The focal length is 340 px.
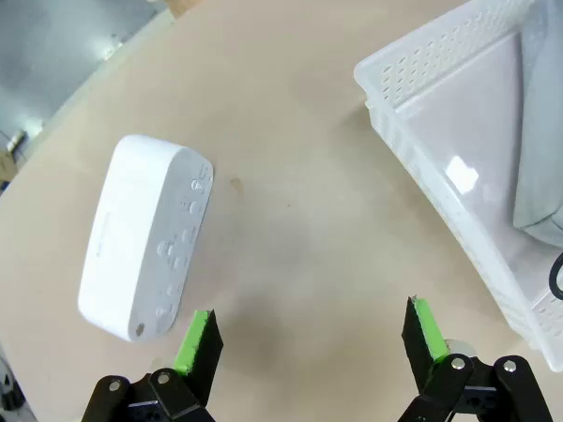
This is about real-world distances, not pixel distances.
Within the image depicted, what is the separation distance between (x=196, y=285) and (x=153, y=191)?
0.310 ft

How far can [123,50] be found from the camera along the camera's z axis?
58.99 inches

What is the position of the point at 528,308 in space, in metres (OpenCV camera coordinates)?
(0.132, 0.051, 0.142)

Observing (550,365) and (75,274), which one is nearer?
(550,365)

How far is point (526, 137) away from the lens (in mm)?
217

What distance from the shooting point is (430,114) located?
237mm

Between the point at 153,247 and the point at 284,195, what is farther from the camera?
the point at 284,195

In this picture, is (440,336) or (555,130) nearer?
(440,336)

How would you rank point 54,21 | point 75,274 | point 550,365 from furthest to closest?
point 54,21, point 75,274, point 550,365

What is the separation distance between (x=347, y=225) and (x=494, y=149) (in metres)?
0.132

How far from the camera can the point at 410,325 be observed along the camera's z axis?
127mm

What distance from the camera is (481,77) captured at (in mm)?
232

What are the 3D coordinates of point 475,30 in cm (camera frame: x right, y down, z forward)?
(14.0, -13.4, 19.6)

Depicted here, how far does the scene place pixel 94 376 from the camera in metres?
0.266

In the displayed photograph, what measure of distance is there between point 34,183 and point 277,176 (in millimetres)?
280

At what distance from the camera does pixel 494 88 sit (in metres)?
0.229

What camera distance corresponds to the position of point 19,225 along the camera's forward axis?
30.9 centimetres

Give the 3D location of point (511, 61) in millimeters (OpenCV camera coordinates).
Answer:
(199, -133, 228)

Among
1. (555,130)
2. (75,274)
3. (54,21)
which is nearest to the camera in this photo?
(555,130)

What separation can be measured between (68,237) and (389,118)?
302 mm

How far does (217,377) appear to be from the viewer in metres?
0.244

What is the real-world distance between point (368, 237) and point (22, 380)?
1.383 feet

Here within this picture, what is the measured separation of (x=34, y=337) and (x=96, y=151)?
0.218 m
